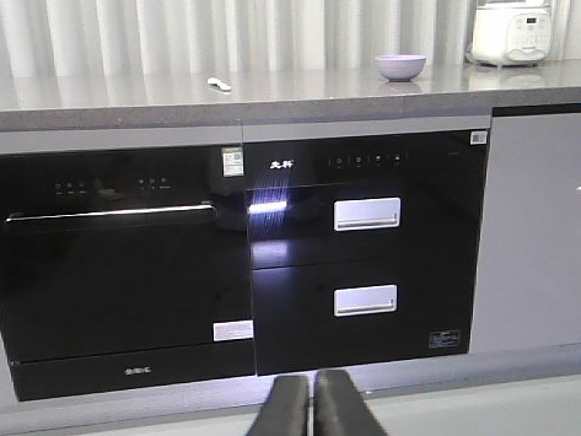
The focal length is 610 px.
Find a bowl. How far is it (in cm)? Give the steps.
Pixel: (396, 66)
Edges: (377, 67), (423, 67)
Size in pixels = 423 - 377 = 46 px
Actual size ≈ 11.4 cm
Distance from the camera = focal length × actual size / size in pixels = 610 × 11.4 / 46 = 151.2 cm
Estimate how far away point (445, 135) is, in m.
1.420
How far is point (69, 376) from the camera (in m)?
1.495
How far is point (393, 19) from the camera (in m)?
1.891
